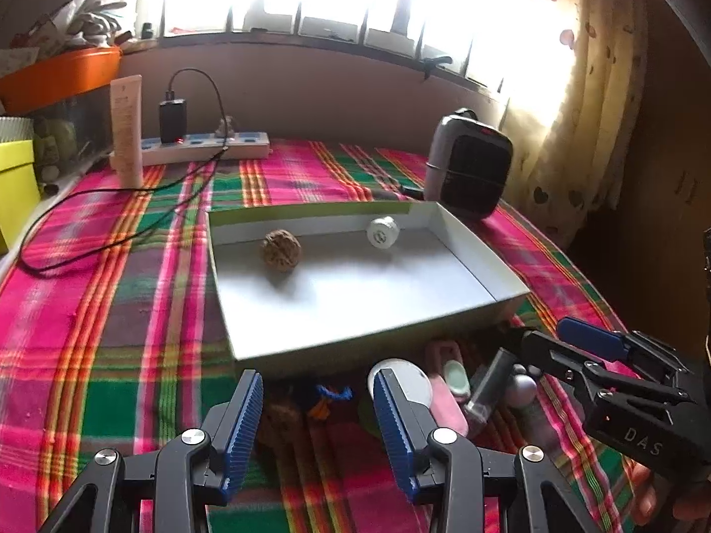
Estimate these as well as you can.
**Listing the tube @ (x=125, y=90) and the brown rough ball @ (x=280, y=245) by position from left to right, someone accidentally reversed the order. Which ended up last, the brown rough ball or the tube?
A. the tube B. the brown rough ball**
A

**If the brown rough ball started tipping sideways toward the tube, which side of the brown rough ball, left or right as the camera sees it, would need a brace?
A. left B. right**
A

